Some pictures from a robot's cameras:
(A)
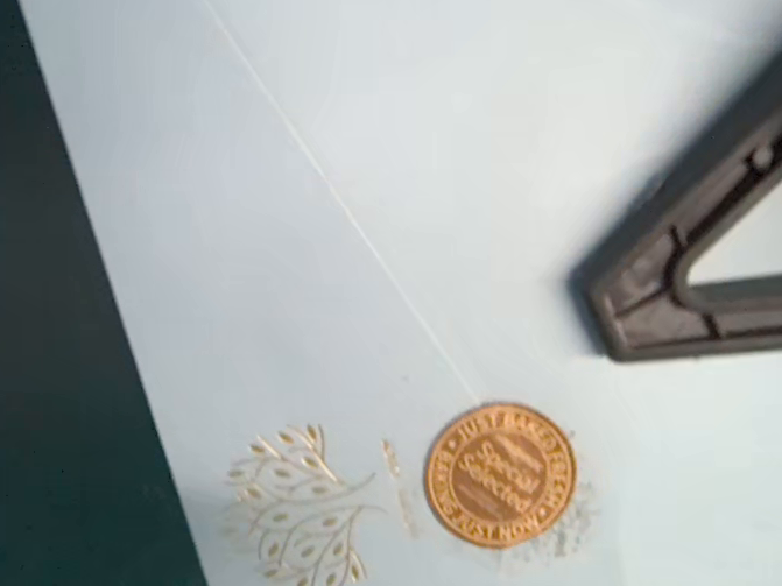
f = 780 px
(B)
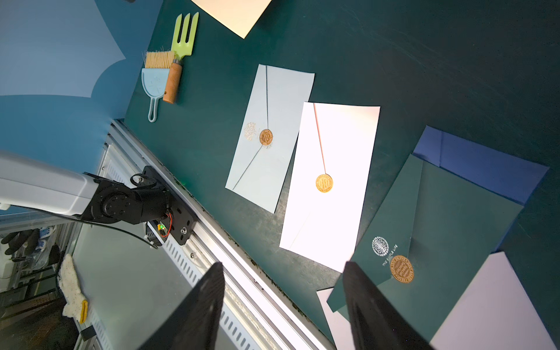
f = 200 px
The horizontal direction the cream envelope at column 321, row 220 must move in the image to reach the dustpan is left.
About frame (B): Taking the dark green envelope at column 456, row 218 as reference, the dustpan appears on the left side in the photo.
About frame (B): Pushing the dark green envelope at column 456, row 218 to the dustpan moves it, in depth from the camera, farther
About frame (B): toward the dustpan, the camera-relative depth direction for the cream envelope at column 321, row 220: farther
